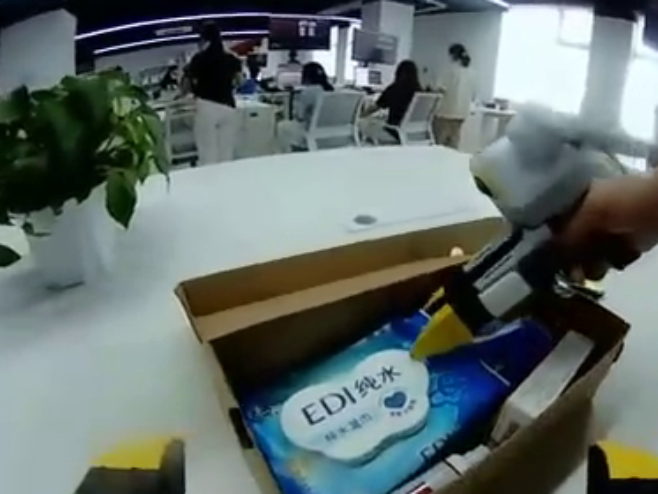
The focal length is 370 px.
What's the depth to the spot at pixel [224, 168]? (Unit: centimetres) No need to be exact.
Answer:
Roughly 99 cm.
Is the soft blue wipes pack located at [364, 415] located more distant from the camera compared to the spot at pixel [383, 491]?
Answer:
Yes
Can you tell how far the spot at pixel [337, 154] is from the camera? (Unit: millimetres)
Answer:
Somewhere near 1125 mm.
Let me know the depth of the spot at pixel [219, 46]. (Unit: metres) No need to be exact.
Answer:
I'd estimate 2.37 m.
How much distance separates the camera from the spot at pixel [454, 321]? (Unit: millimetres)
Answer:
252 mm.
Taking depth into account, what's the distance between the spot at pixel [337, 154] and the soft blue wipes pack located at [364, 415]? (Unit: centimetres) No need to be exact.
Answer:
roughly 98 cm
